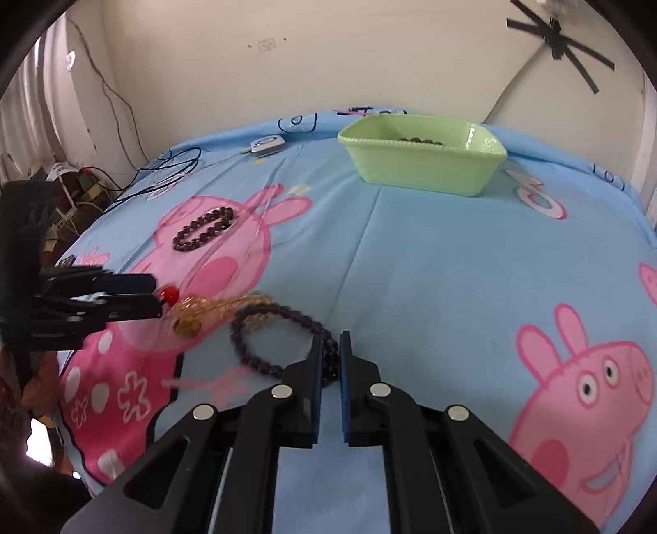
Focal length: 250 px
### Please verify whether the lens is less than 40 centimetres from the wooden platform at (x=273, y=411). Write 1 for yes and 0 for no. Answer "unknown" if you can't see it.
unknown

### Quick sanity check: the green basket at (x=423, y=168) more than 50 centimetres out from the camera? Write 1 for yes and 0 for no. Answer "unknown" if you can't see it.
0

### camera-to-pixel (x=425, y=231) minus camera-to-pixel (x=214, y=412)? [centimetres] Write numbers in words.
twelve centimetres

